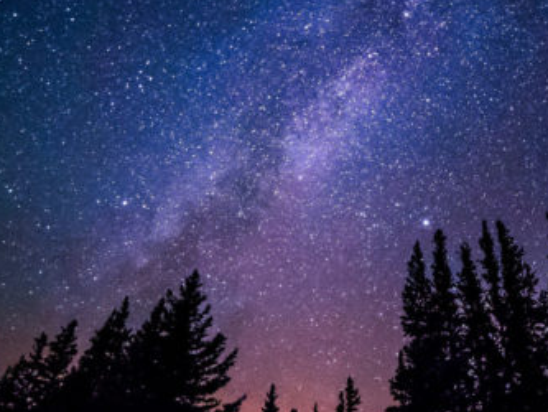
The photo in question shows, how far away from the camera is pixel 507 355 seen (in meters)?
20.8

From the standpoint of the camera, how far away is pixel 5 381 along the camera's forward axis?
3803 cm

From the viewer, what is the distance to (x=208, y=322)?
748 inches

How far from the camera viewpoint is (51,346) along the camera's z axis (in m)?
35.5

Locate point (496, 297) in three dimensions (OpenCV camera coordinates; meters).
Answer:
(13.73, 5.68, 23.98)

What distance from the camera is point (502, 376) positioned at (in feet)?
61.7

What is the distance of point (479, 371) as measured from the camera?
19675mm

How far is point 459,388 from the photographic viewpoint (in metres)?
18.5

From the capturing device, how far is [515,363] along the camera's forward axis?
20.0 metres

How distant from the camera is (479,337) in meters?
22.0

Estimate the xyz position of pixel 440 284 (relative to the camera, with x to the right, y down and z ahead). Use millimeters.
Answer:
(9841, 4599, 23488)
